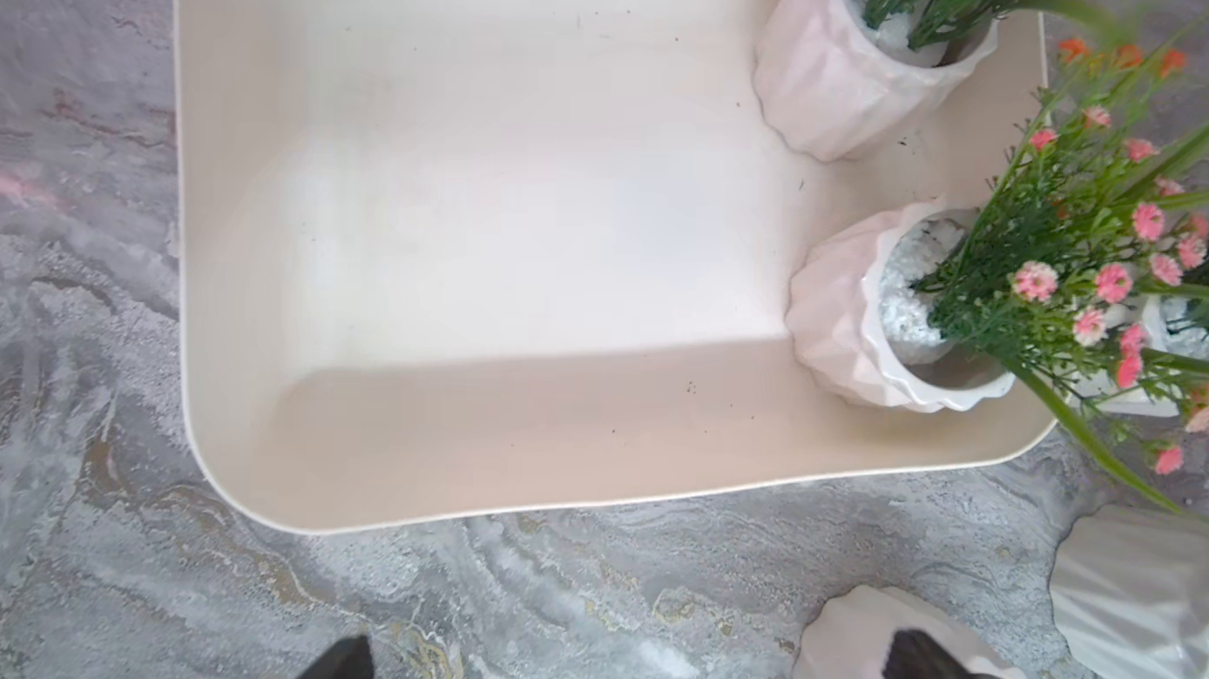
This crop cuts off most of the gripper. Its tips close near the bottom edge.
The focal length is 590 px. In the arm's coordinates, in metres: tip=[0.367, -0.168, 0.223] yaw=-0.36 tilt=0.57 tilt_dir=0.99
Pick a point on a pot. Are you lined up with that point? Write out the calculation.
Pot: pixel (846, 93)
Where the gripper would land: (587, 500)
Offset right in the image ≈ 0.117 m
Offset up in the image ≈ 0.163 m
Image right, in the arm's axes = (cos(yaw), sin(yaw)) = (cos(-0.36), sin(-0.36)) = (0.936, -0.352)
Image up, in the arm's axes = (-sin(yaw), cos(yaw)) = (0.352, 0.936)
Move = offset right · image right + offset up · image up = 0.117 · (0.936, -0.352) + 0.163 · (0.352, 0.936) = (0.167, 0.111) m
Goal = tip + move = (0.367, -0.168) + (0.167, 0.111) = (0.534, -0.057) m
Distance to move = √(0.167² + 0.111²) = 0.201 m
Lined up (within 0.02 m)? 0.201 ≥ 0.02, so no
